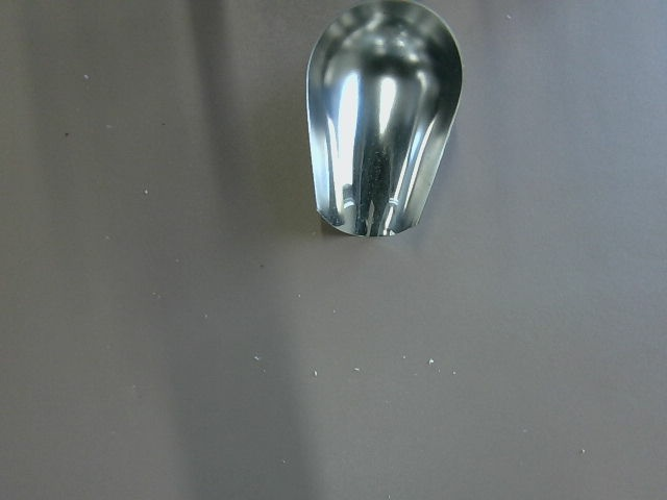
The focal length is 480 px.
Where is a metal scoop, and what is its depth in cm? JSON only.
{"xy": [386, 70], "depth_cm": 31.1}
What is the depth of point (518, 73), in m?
0.334
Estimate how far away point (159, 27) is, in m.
0.341
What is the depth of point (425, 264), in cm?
33.6
